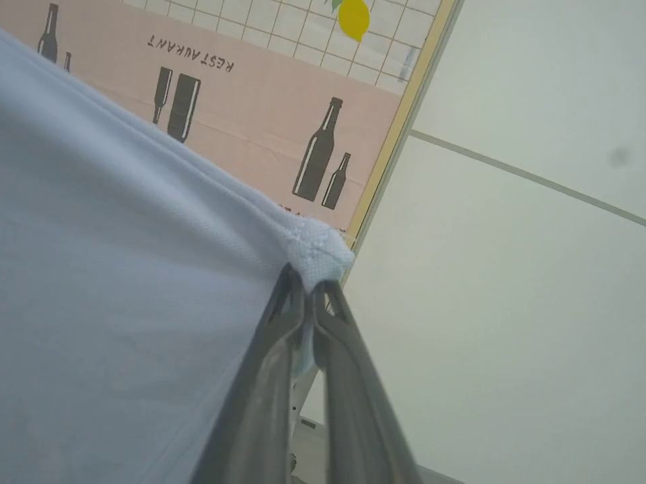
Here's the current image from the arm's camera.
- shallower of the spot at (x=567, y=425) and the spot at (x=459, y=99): The spot at (x=459, y=99).
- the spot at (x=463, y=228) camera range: 0.784m.
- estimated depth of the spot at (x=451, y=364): 0.858m.
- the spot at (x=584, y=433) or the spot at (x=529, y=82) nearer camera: The spot at (x=529, y=82).
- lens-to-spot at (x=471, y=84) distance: 0.732m.
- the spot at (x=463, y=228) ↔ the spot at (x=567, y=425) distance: 0.601m.
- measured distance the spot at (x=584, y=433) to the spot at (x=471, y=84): 0.928m.
